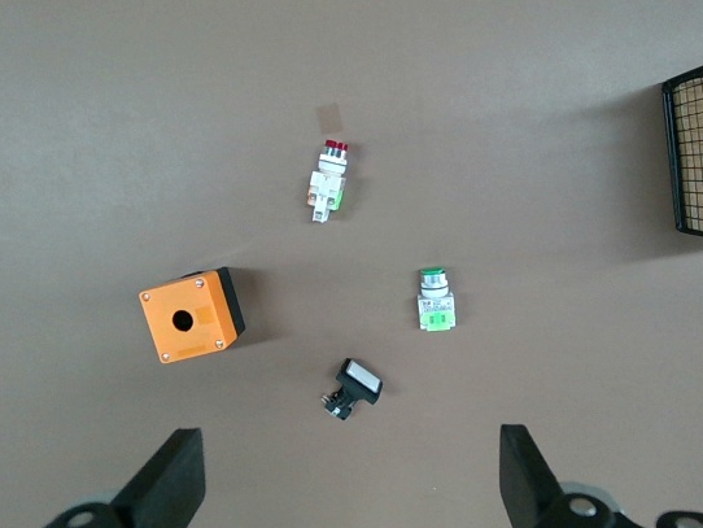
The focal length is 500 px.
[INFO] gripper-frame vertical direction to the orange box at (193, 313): down
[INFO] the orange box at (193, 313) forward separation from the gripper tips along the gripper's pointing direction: 32.7 cm
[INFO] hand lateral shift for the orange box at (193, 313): 18.0 cm left
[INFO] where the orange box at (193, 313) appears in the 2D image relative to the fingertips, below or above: above
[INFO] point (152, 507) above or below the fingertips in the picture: below
